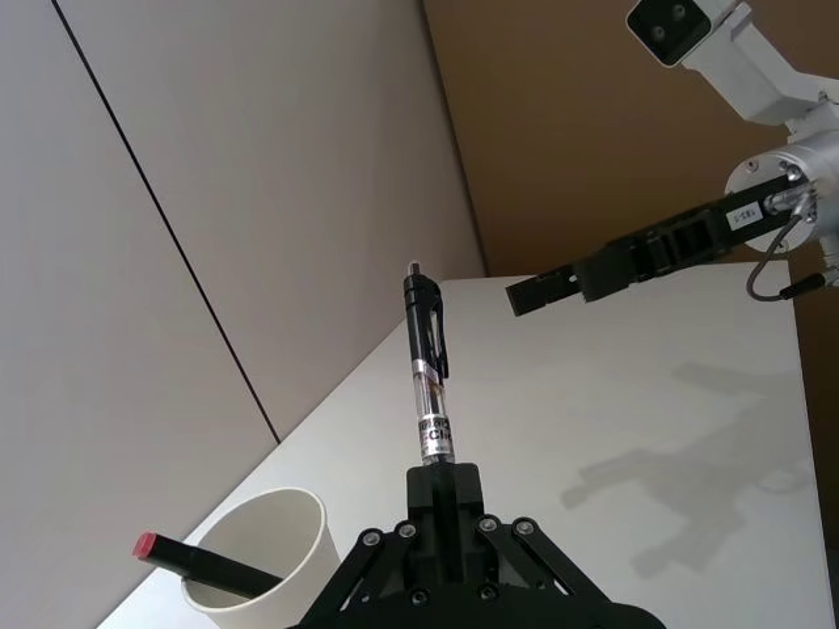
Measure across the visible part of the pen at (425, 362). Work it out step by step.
Physical size ≈ 1.4 cm
Edge pixels: (411, 364), (445, 361)
Size in pixels = √((445 − 411)² + (364 − 361)²) = 34 px
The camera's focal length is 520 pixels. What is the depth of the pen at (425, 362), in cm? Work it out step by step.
Depth = focal length × physical size ÷ size in pixels = 520 × 1.4 ÷ 34 = 21.4 cm
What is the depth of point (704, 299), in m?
0.651
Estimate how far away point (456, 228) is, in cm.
95.5
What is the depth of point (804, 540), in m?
0.331
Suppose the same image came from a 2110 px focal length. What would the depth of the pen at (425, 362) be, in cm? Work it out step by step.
Depth = focal length × physical size ÷ size in pixels = 2110 × 1.4 ÷ 34 = 86.9 cm
